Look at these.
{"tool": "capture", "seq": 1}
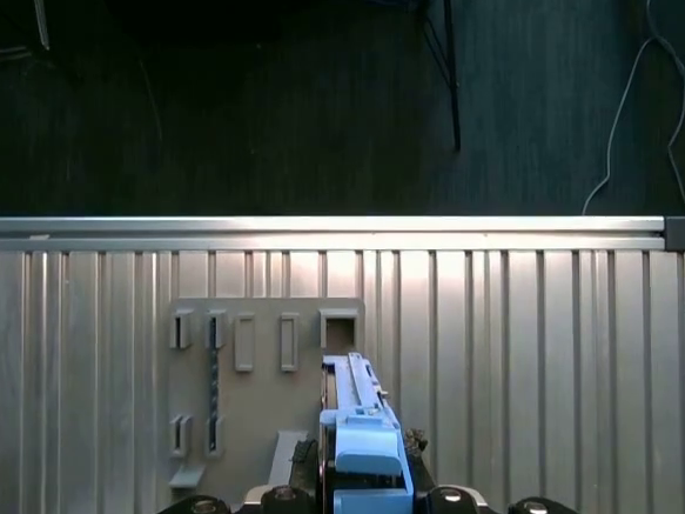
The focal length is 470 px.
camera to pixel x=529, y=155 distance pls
1321mm
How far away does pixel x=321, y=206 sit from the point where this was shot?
1294mm
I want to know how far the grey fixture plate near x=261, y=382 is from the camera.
483mm
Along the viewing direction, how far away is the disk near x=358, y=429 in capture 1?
136mm
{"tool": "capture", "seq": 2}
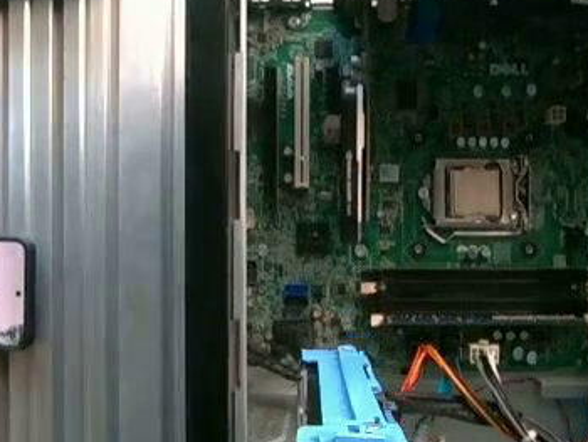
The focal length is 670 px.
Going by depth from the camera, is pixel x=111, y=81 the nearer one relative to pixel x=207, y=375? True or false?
False
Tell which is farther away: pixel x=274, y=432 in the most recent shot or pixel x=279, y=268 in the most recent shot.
Pixel x=279, y=268 in the most recent shot
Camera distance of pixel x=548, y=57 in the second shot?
444mm
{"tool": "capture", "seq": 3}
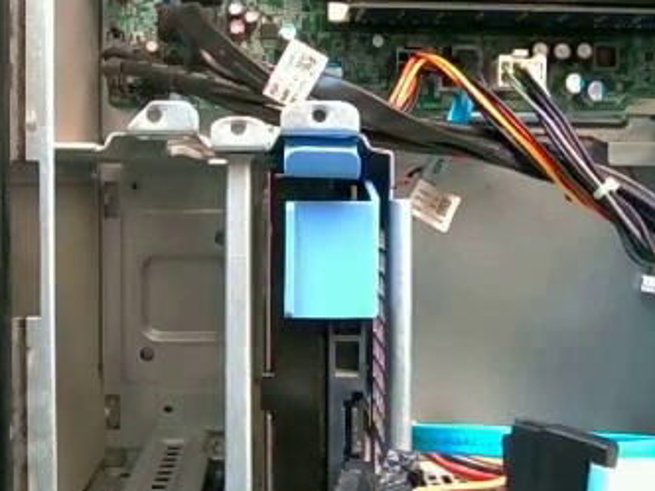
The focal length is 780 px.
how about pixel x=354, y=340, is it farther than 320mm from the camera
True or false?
False
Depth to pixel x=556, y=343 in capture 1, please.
511mm
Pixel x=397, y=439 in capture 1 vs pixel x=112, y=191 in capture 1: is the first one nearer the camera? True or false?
True
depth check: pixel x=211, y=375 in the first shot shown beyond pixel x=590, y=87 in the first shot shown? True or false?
False
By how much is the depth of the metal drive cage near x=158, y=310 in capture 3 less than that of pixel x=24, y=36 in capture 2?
153mm
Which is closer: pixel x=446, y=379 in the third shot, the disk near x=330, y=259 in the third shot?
The disk near x=330, y=259 in the third shot
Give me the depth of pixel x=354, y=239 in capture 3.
173mm
